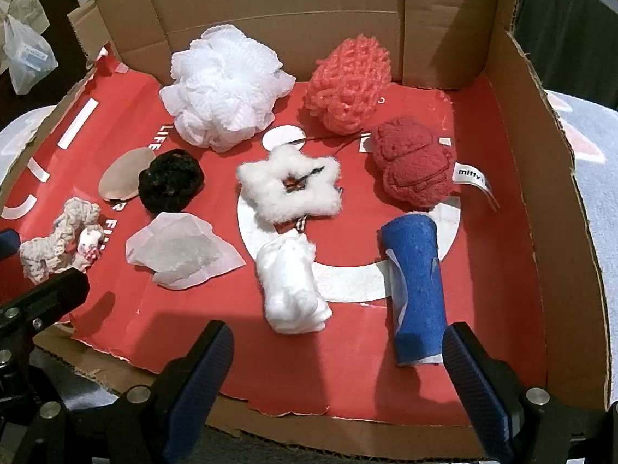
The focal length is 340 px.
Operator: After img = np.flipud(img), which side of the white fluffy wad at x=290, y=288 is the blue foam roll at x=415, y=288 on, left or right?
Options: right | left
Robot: right
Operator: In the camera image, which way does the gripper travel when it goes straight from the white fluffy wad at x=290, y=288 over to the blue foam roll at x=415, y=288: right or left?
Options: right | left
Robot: right
